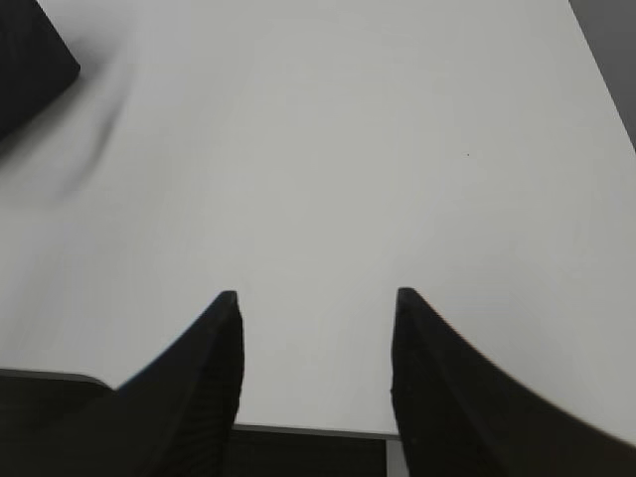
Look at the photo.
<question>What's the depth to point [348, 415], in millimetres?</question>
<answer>328mm</answer>
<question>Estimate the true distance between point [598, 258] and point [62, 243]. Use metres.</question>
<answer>0.437m</answer>
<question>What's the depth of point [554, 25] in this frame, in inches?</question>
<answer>23.0in</answer>
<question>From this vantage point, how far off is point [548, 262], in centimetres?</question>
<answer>39.8cm</answer>
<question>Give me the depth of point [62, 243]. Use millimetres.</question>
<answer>400mm</answer>
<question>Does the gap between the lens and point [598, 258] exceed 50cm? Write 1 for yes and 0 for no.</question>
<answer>0</answer>
